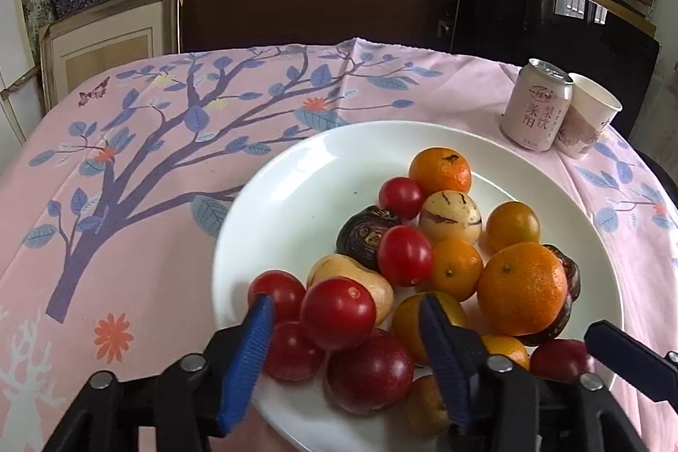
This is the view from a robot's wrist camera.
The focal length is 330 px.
Comparing the drink can at column 542, row 92 and the red tomato at column 337, row 312, the physically smaller object is the red tomato.
In this photo, the way the white plate at column 284, row 221 must go, left or right, to reach the paper cup at column 592, row 109 is right.
If the robot picked up the drink can at column 542, row 92, it would carry it to the red tomato at column 337, row 312 by moving it to the left in the frame.
Distance to the camera of the red tomato at column 337, row 312, compared with the paper cup at column 592, row 109: closer.
Toward the drink can at column 542, row 92, the white plate at column 284, row 221 must move in the image in this vertical direction: up.
